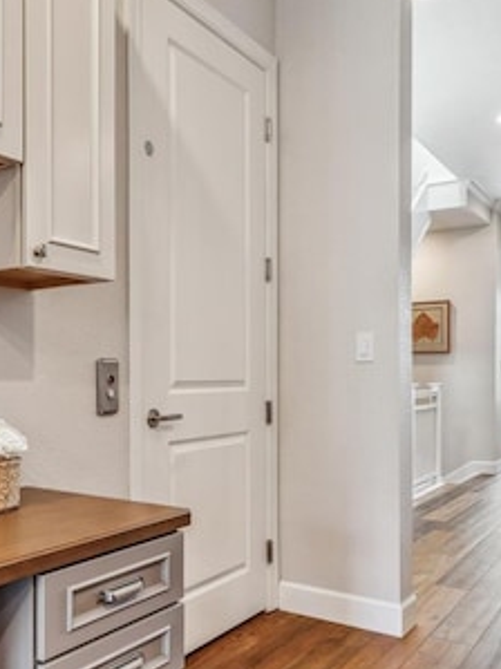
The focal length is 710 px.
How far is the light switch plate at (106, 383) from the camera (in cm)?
221.5
